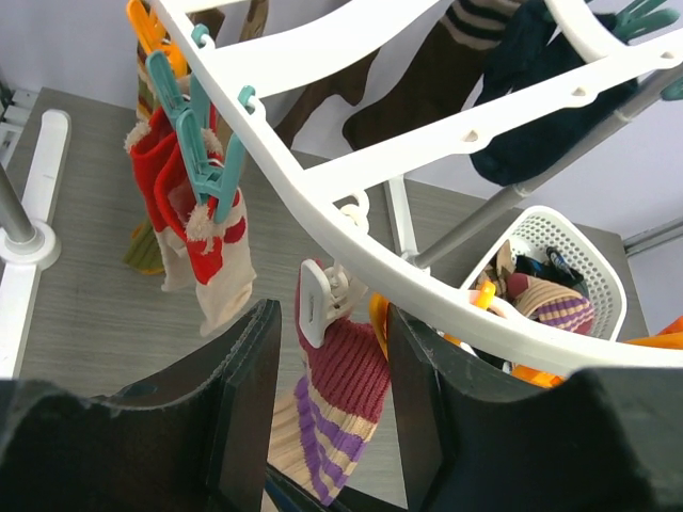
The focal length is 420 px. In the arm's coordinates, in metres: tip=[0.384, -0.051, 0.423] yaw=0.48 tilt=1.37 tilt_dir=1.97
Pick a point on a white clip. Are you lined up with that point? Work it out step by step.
White clip: pixel (318, 304)
Where the gripper would land if it went straight down: (333, 309)
Error right in the image: about -0.002 m
Error up in the image: about 0.007 m
Image right, in the arm's axes = (cos(yaw), sin(yaw)) = (cos(0.48), sin(0.48)) = (0.887, 0.462)
Image up, in the arm's axes = (-sin(yaw), cos(yaw)) = (-0.462, 0.887)
Move = error right * image right + error up * image up = -0.002 * (0.887, 0.462) + 0.007 * (-0.462, 0.887) = (-0.005, 0.005) m
Target = tip + move = (0.384, -0.051) + (-0.005, 0.005) = (0.379, -0.046) m
Distance to move = sqrt((-0.005)^2 + 0.005^2) = 0.007 m
Lined up (within 0.02 m)? 0.007 < 0.02, so yes
